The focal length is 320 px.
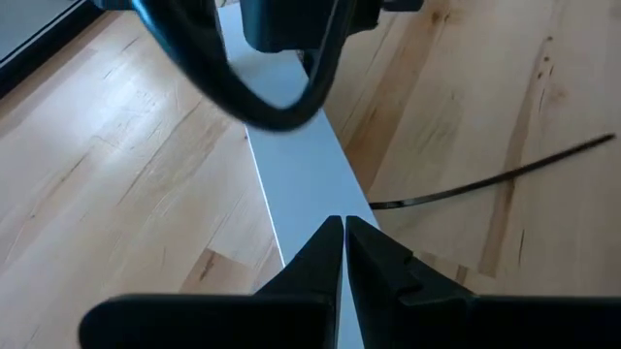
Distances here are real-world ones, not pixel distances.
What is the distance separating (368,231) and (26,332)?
0.247m

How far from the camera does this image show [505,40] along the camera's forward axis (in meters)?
0.281

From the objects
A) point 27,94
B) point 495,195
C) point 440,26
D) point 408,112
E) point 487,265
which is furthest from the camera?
point 27,94

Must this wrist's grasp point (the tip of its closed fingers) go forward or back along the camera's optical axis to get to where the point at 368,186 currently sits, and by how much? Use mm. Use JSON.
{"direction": "forward", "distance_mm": 115}

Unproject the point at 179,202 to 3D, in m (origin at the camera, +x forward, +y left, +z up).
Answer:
(0.239, 0.101, -0.019)

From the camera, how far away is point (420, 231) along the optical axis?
20.3 cm

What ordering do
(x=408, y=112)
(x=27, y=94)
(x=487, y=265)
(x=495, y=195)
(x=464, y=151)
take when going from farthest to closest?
(x=27, y=94), (x=408, y=112), (x=464, y=151), (x=495, y=195), (x=487, y=265)

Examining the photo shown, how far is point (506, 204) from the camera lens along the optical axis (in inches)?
8.01

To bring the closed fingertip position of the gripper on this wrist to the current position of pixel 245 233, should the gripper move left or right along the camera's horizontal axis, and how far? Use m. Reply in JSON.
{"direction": "left", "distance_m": 0.057}

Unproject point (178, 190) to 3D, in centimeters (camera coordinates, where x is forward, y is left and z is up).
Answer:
(24.6, 10.6, -1.0)

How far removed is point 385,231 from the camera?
0.675 feet

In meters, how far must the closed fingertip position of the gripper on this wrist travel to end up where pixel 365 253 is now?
0.032

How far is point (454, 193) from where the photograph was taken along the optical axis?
0.697 ft

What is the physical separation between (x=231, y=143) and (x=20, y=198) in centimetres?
18.6

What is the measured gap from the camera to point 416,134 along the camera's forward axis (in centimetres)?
24.2

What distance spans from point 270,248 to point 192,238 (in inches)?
2.29

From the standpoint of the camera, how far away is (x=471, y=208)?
0.673 feet

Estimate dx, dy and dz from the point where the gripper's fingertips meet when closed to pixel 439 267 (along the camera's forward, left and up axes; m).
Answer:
(0.080, -0.066, -0.035)

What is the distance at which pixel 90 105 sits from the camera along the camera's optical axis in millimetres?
315

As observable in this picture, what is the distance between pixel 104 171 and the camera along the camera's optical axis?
267 millimetres

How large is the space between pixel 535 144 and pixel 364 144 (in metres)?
0.121

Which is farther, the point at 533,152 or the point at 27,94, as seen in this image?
the point at 27,94

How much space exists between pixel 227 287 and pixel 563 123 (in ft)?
0.868

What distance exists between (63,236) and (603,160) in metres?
0.392

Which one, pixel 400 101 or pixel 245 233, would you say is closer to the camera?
pixel 245 233

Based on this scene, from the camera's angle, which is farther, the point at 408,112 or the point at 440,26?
the point at 440,26

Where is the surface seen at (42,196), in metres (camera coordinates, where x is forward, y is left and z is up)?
(0.262, 0.228, -0.016)
